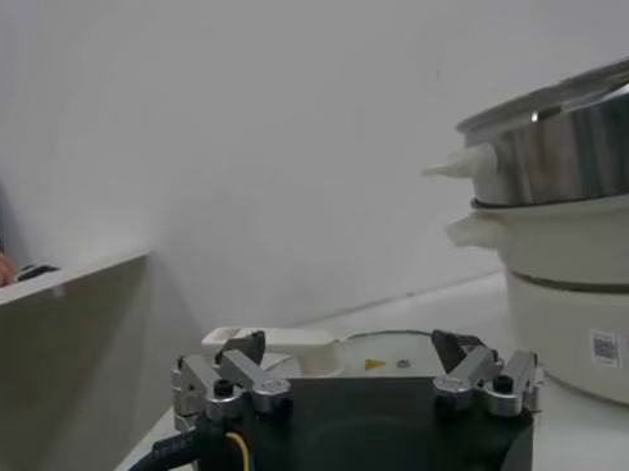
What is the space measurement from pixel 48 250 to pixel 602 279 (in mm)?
839

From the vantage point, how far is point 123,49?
699 millimetres

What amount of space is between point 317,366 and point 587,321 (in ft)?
0.805

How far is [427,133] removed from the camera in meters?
0.644

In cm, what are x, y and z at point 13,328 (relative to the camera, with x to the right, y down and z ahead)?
(-56.7, 17.5, 80.3)

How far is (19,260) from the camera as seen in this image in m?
0.782

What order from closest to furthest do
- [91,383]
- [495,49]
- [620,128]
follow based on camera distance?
[620,128] < [495,49] < [91,383]

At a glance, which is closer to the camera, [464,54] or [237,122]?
[464,54]

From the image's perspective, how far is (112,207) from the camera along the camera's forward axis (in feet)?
2.427

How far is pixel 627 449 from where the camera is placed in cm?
24.4

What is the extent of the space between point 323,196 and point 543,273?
1.400 feet

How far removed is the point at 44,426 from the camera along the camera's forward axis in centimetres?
82.3

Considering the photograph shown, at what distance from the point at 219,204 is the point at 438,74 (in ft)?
1.320

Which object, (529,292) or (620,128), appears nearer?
(620,128)

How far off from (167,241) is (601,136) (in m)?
0.654

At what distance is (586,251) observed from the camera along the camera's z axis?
25.6cm

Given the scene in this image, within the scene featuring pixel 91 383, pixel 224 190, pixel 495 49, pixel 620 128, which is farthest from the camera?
pixel 91 383

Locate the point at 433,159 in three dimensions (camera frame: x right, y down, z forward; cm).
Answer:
(18.5, -11.8, 64.8)

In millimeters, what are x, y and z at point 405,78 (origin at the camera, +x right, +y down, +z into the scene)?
(139, -239, 638)

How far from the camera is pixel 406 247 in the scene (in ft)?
2.209

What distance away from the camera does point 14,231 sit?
0.777m

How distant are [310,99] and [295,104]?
0.026 m

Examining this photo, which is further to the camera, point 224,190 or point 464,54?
point 224,190
